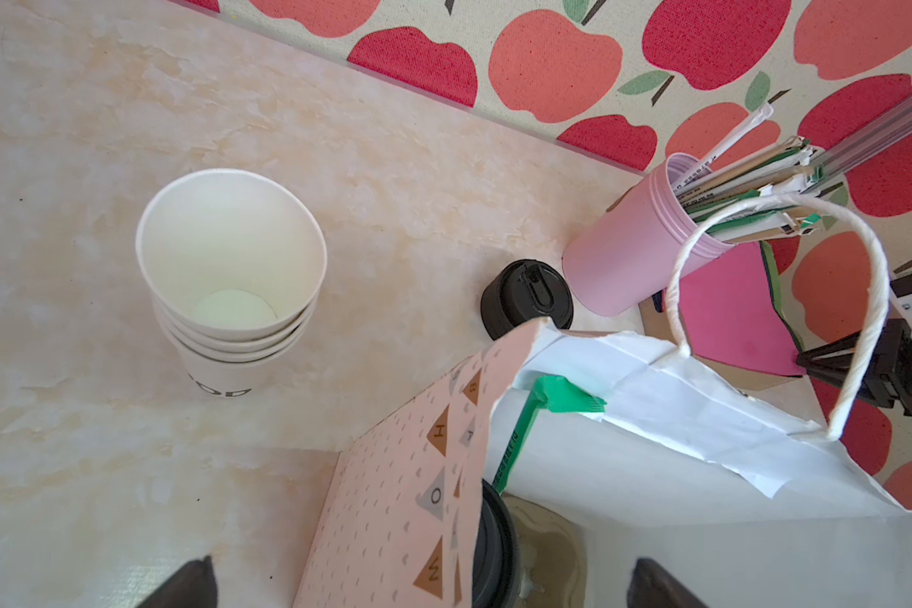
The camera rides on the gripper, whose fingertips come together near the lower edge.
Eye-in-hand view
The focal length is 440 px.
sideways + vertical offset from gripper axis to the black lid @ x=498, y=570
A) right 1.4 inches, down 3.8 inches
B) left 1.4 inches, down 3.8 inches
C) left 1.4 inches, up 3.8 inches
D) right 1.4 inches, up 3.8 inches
A
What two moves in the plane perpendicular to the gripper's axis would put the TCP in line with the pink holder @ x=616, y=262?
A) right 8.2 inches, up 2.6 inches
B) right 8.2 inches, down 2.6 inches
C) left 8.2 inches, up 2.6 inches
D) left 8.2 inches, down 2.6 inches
B
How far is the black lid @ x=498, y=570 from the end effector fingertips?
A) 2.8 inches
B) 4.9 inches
B
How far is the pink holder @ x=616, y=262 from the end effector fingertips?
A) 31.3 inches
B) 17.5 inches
B
